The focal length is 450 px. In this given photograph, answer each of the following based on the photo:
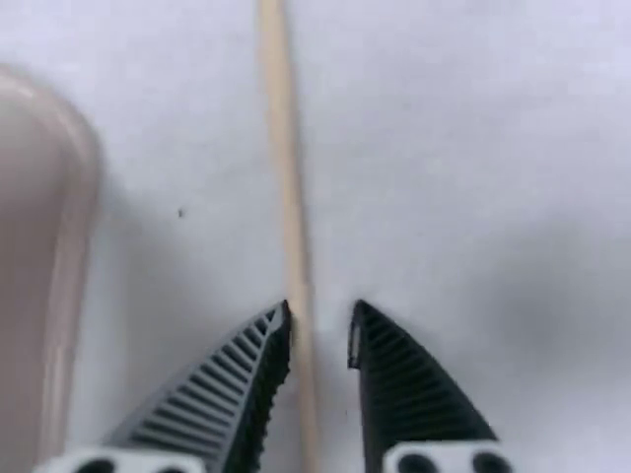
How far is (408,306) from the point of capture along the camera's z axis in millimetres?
137

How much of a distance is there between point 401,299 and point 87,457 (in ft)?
0.297

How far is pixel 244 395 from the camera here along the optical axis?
0.098 meters

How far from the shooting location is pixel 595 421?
0.153m

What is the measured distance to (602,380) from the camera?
14.5 centimetres

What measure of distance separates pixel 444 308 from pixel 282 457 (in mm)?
78

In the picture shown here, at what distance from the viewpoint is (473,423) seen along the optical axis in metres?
0.090

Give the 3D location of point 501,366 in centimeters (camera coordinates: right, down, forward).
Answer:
(6.3, 4.3, 14.4)

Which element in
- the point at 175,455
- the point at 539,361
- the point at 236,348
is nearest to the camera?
the point at 175,455

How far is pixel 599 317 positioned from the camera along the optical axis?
0.136m

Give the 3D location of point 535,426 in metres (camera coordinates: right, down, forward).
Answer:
(0.079, 0.067, 0.154)

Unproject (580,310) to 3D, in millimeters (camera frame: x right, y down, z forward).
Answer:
(82, 24, 135)

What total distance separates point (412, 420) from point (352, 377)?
5.8 centimetres

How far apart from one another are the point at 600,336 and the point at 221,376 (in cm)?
11.6

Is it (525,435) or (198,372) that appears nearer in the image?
(198,372)

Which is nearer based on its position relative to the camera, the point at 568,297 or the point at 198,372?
the point at 198,372

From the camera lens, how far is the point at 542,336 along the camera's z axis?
13.9cm

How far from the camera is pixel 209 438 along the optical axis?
0.087m

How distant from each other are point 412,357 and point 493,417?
0.066m

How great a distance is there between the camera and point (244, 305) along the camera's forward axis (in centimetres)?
14.0

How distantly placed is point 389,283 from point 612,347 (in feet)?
0.243

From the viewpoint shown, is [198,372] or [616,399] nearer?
[198,372]

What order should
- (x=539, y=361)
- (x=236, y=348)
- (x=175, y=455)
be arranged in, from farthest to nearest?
1. (x=539, y=361)
2. (x=236, y=348)
3. (x=175, y=455)
